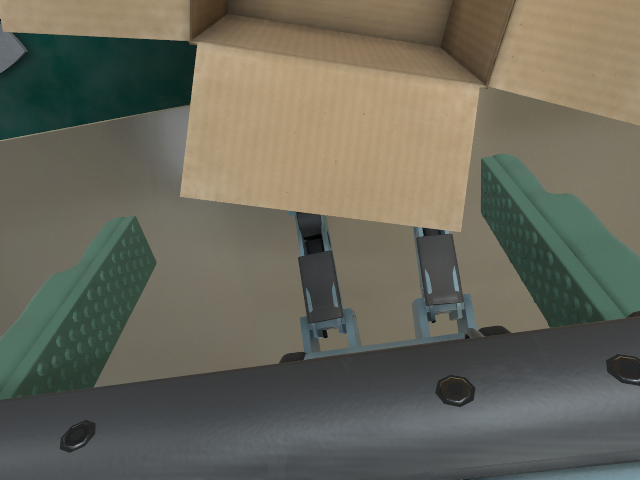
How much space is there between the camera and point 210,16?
39.0 cm

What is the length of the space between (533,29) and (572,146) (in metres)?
1.178

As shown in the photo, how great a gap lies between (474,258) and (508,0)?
129.6 cm

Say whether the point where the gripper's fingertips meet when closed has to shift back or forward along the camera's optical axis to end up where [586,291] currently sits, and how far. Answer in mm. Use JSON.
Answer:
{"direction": "back", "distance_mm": 66}

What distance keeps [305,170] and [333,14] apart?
21.7 centimetres

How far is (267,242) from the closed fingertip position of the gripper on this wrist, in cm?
137.2

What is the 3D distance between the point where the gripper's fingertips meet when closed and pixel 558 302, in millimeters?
80

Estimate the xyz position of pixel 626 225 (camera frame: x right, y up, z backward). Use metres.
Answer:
(0.978, 0.046, -1.482)

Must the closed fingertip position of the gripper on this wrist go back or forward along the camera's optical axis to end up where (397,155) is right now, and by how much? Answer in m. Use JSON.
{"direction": "forward", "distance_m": 0.200}

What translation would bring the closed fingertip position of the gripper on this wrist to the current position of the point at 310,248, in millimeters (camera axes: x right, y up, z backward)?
(-14, -25, -726)

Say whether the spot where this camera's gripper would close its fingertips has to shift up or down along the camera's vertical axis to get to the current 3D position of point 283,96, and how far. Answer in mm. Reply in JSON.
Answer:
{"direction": "up", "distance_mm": 98}

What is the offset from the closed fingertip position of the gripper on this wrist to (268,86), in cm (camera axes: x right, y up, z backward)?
(-3.4, 10.5, -19.1)

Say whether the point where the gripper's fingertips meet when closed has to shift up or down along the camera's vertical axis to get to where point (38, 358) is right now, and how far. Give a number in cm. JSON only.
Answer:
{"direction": "down", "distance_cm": 3.4}

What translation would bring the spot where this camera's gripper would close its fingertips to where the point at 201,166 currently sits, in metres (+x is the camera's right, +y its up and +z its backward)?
(-0.083, 0.045, -0.189)

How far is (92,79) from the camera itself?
1.671ft

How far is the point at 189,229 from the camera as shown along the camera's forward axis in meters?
1.487

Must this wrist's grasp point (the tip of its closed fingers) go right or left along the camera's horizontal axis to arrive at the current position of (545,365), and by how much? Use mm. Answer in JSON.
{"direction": "right", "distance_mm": 32}

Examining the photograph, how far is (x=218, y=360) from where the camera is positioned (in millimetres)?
1804

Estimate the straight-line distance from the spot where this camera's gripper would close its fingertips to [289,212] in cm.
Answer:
75.8

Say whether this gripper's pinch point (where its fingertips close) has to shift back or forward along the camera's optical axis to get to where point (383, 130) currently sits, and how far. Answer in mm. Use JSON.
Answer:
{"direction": "forward", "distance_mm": 198}
